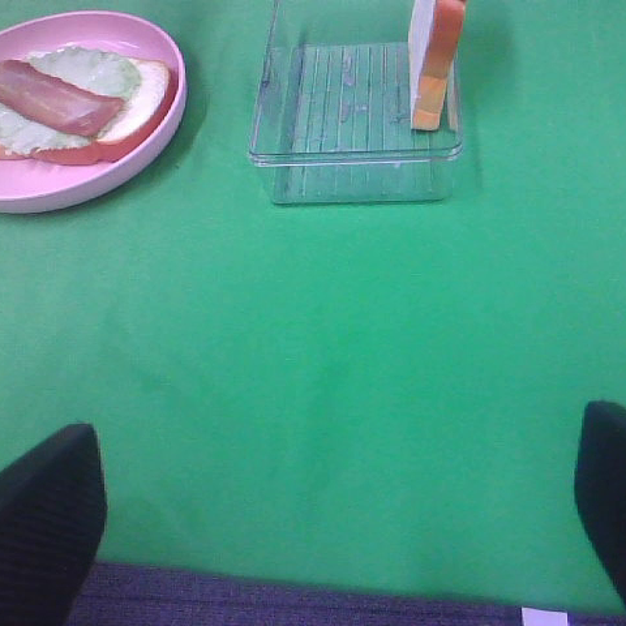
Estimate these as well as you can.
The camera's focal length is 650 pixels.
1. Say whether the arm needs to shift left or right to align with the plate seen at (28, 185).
Left
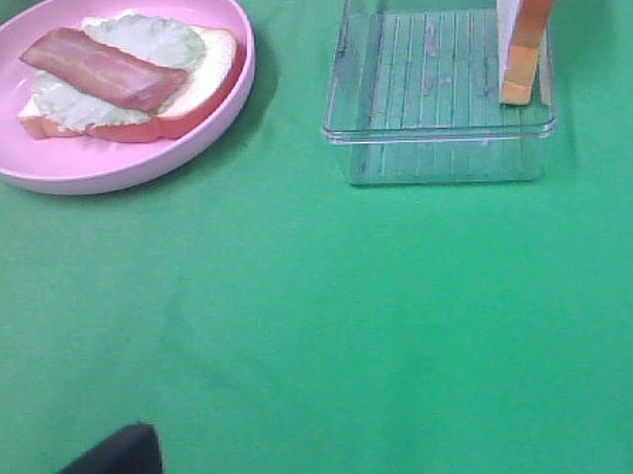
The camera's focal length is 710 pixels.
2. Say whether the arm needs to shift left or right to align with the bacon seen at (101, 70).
Left
